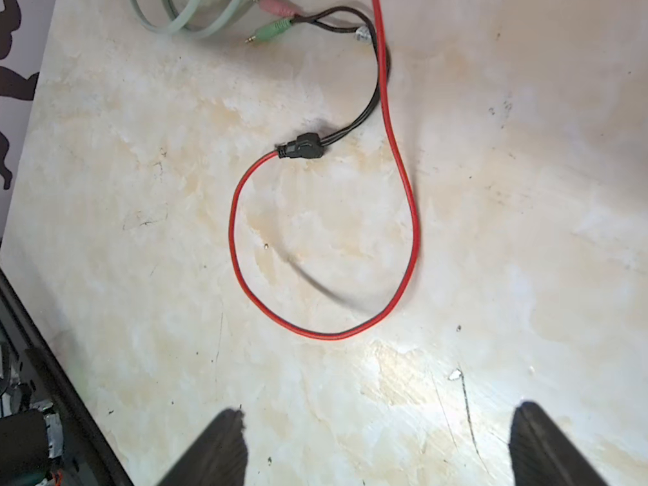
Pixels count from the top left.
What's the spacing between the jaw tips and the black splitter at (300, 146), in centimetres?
19.1
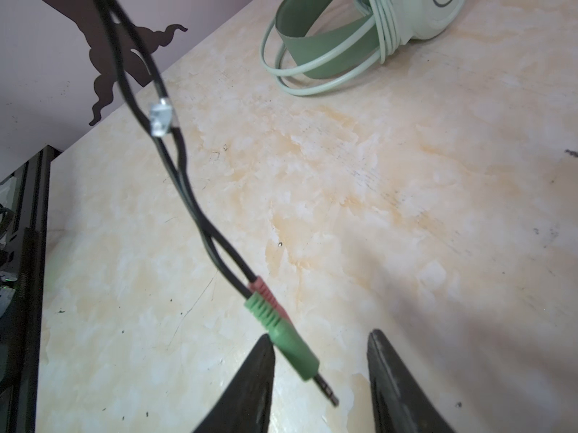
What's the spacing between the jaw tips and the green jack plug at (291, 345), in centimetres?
1.0
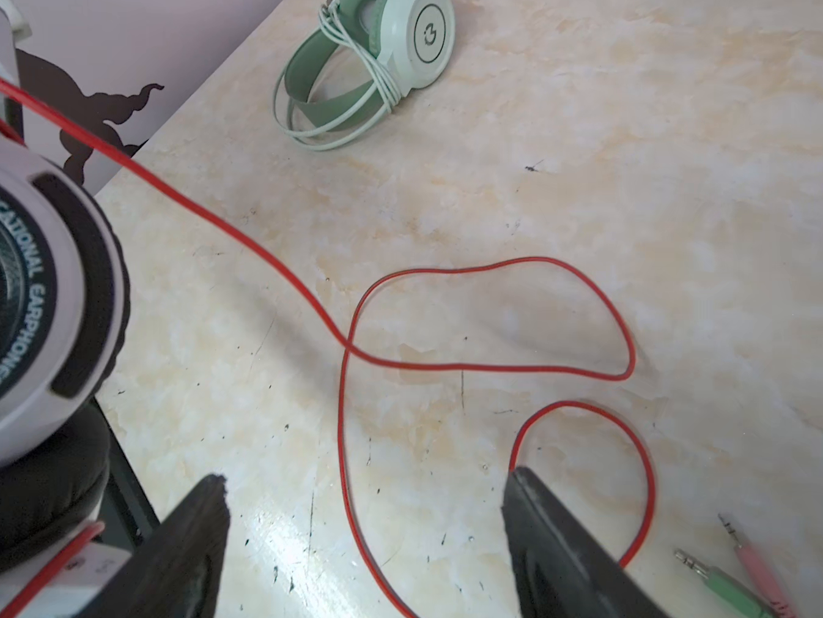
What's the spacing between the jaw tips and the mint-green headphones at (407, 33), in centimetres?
40.3
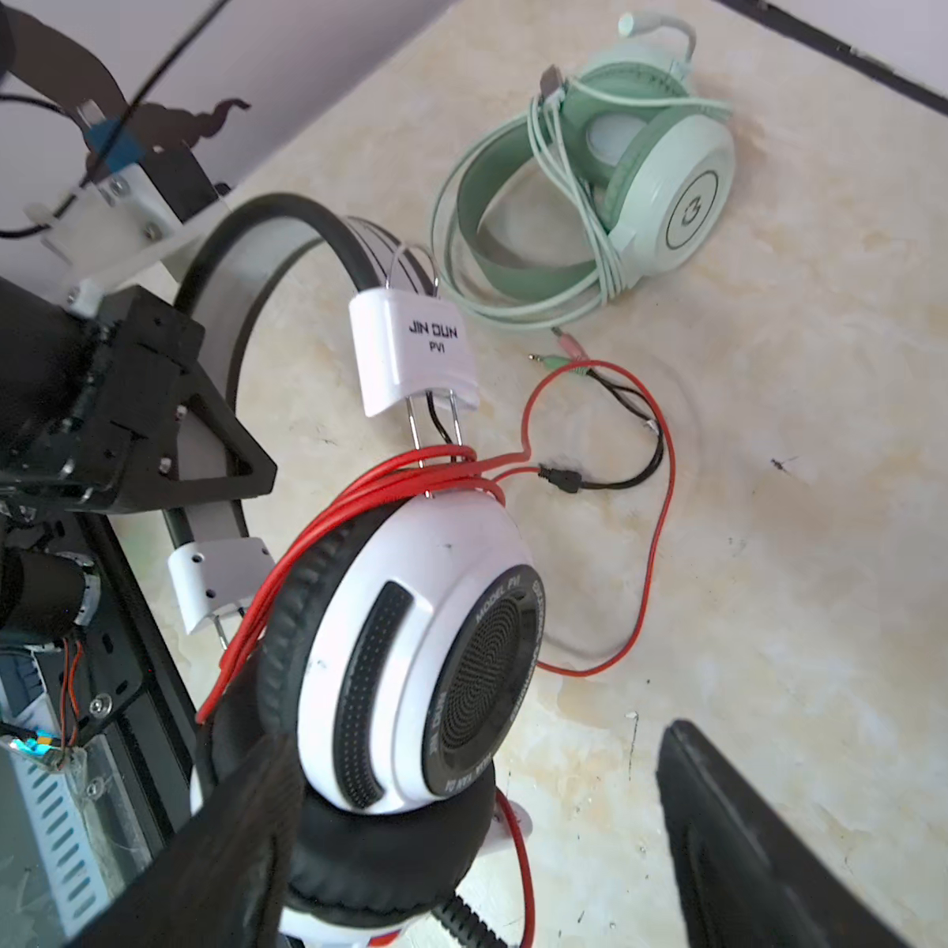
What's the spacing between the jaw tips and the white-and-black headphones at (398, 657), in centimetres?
4.8
